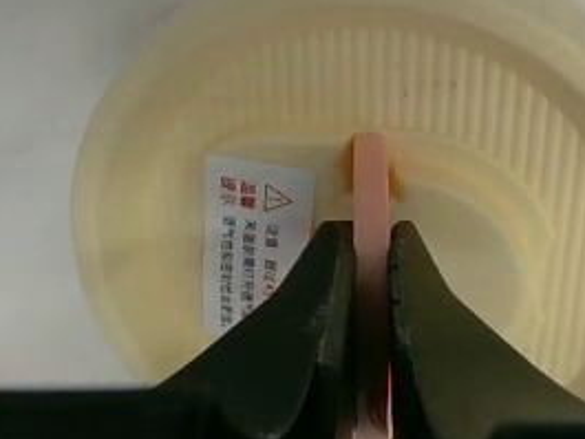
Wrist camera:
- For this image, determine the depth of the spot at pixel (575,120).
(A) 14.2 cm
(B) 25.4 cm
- A
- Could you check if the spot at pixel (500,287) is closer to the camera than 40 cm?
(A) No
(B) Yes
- B
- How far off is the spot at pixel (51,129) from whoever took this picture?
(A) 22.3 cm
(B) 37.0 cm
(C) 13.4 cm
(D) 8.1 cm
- A
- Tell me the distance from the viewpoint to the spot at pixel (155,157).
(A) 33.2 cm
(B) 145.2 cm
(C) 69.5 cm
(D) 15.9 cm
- D
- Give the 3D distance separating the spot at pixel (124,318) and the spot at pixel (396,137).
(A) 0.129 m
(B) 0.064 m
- B
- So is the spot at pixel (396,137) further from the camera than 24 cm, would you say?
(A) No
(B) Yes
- A
